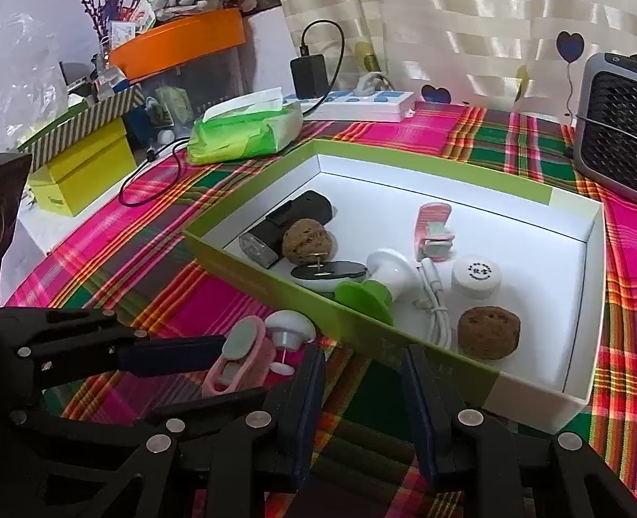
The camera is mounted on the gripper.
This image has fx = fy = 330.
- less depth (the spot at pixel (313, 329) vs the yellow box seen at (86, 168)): the spot at pixel (313, 329)
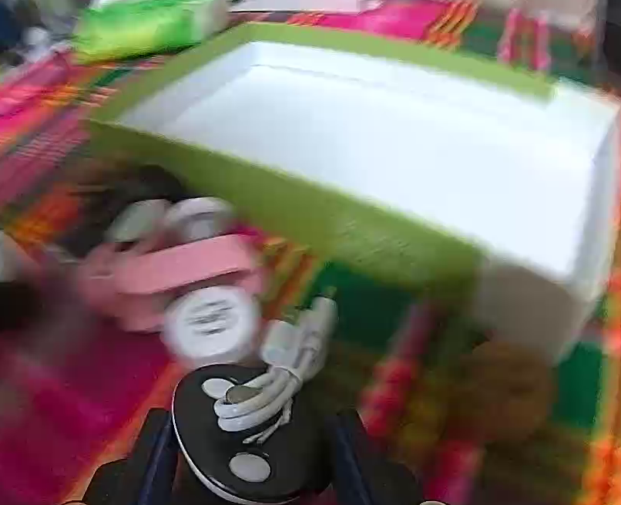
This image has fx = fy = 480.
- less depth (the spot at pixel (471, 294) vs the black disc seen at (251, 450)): the black disc seen at (251, 450)
